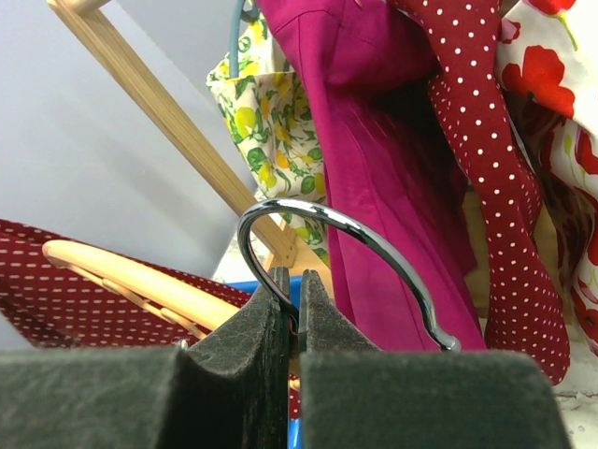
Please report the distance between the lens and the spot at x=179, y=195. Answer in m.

0.935 m.

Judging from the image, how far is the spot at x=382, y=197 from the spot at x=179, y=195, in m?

0.701 m.

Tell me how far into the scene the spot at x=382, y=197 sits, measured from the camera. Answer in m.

0.323 m.

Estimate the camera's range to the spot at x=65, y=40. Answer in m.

0.737 m.

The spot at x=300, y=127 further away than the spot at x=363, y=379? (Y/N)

Y.

